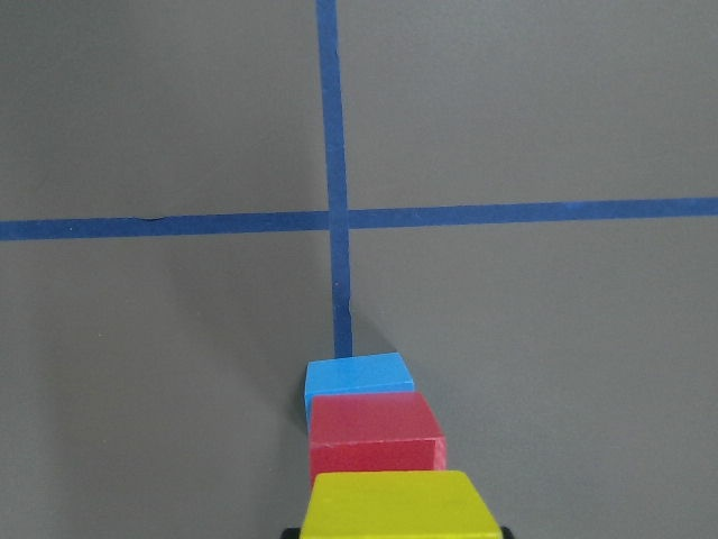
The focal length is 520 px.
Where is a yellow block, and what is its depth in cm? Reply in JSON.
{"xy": [352, 504], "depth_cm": 15.0}
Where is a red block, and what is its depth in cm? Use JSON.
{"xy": [377, 431], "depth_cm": 19.6}
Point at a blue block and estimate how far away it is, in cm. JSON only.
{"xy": [383, 373], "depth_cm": 25.4}
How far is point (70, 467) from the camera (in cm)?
28.1
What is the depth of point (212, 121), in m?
0.26
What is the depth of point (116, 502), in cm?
28.5
